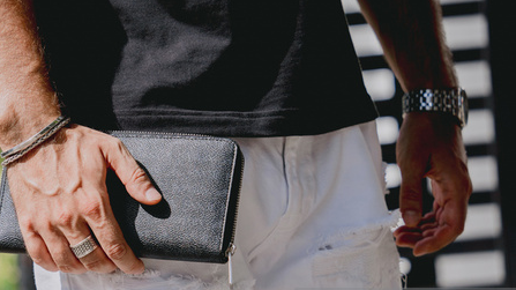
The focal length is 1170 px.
how long the beaded bracelet in real life
Use m. Answer in JSON.
Answer: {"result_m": 0.064}
What distance is there between the wristwatch located at (x=439, y=102) and the beaded bracelet located at (x=34, y=141), in m? Answer in JSON.
Answer: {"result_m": 0.441}
